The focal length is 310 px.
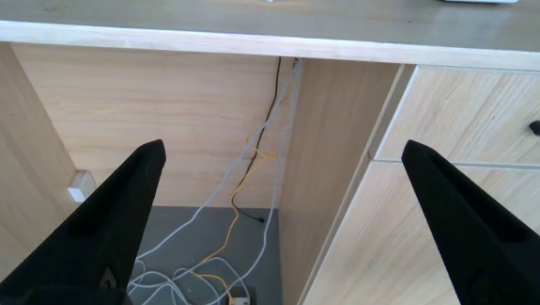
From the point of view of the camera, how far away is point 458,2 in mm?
368

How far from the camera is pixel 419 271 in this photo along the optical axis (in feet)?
2.042

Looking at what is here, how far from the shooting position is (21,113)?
0.836 meters

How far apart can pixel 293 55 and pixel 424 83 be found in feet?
0.482

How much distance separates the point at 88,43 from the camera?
0.923 feet

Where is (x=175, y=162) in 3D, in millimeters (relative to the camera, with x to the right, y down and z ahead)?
(-344, 38, 1103)

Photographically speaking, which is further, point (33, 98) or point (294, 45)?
point (33, 98)

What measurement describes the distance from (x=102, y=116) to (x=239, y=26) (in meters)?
0.833

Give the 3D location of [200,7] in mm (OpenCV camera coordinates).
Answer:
(-71, -146, 312)

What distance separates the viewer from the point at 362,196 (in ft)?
1.460

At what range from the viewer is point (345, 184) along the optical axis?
1.549 feet

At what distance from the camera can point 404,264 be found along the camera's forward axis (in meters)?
0.598

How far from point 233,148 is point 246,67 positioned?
30.8cm

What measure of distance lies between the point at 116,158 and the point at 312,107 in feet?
2.485

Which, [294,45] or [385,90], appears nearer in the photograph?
[294,45]

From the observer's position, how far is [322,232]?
585 millimetres

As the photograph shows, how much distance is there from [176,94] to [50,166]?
481 millimetres

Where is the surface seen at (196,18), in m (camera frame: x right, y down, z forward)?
(-0.070, -0.127, 0.296)

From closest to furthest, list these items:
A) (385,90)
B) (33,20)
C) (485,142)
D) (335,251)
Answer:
1. (33,20)
2. (385,90)
3. (485,142)
4. (335,251)

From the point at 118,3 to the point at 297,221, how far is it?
2.183 feet

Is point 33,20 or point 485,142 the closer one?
point 33,20

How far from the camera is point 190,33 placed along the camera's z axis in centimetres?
27.9

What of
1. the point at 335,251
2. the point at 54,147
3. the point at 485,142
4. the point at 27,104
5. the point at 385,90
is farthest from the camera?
the point at 54,147
